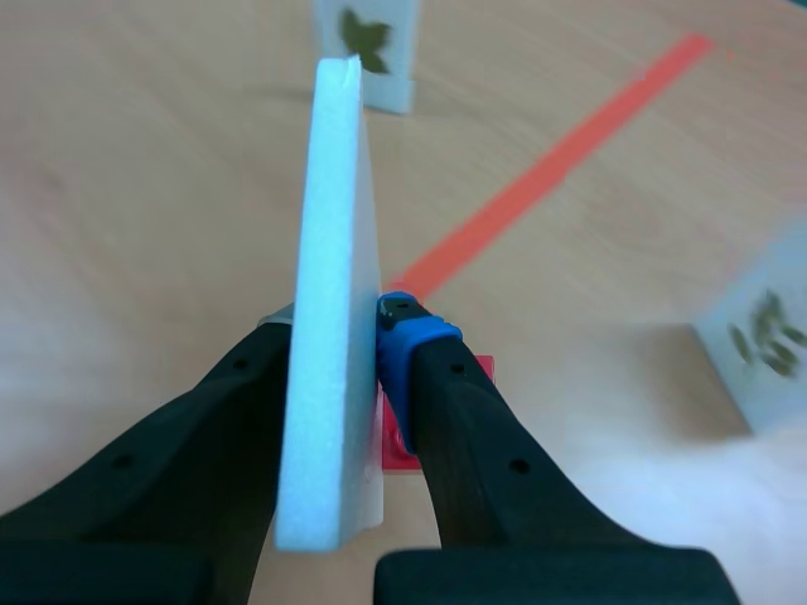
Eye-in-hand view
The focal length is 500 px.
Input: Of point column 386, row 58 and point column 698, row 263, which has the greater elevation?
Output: Point column 386, row 58.
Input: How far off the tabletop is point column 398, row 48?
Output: 4.8 cm.
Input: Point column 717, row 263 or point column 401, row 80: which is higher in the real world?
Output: Point column 401, row 80.
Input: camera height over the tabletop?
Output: 23.4 cm.
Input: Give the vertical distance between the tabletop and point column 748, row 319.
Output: 3.8 cm.
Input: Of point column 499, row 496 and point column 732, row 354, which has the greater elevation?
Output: Point column 499, row 496.
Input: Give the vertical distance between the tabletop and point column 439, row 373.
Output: 15.1 cm.
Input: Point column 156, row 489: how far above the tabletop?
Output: 17.0 cm.
